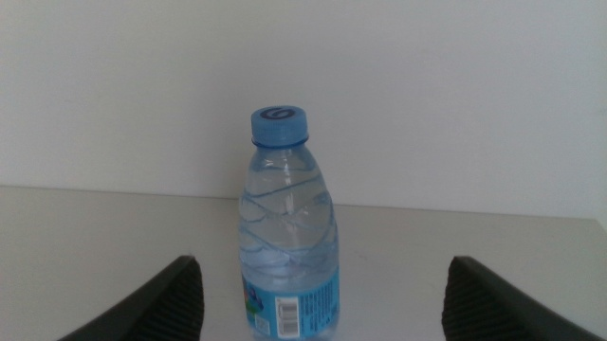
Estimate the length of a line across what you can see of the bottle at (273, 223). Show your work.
True span ~ 6.2 cm
Endpoints: (239, 223), (336, 223)
Span in pixels = 336 - 239 = 97 px
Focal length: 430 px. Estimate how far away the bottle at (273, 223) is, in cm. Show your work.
Depth = focal length * true span / span in pixels = 430 * 6.2 / 97 = 27.5 cm
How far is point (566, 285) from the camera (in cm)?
34.3
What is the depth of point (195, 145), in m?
0.46
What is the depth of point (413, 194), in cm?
44.4
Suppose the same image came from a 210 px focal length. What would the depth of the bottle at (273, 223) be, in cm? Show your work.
Depth = focal length * true span / span in pixels = 210 * 6.2 / 97 = 13.4 cm
